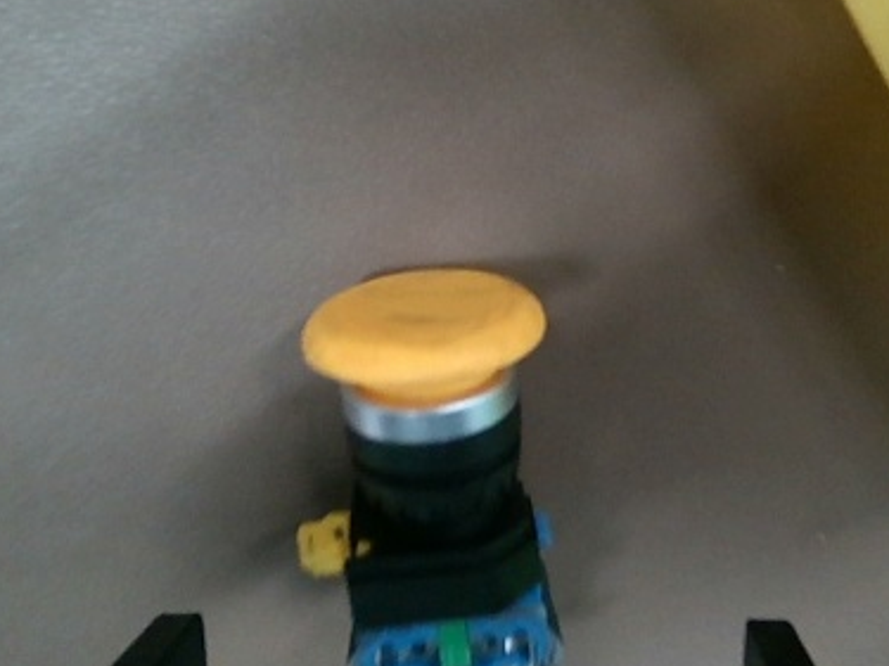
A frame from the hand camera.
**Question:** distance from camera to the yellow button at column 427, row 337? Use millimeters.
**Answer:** 142 mm

